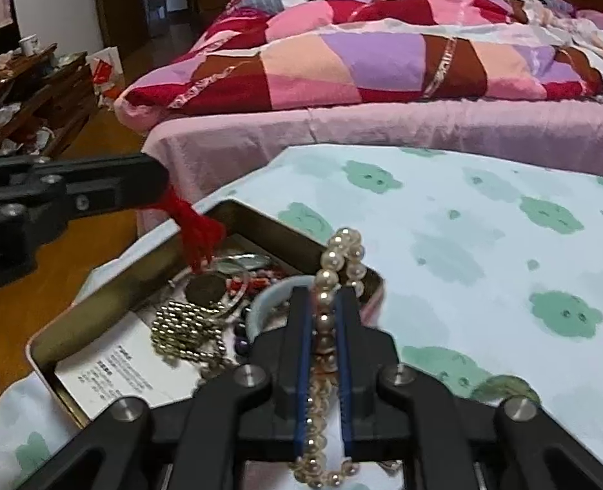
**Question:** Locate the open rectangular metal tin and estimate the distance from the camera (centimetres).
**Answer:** 98,307, 24.2 centimeters

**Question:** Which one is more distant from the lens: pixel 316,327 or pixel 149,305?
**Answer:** Comparing pixel 316,327 with pixel 149,305, the object at greater depth is pixel 149,305.

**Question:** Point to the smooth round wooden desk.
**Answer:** The camera can't see the smooth round wooden desk from here.

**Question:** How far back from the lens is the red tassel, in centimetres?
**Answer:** The red tassel is at a depth of 16.6 centimeters.

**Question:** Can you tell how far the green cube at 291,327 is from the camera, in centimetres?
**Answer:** I can't answer that: there isn't a green cube in the photo.

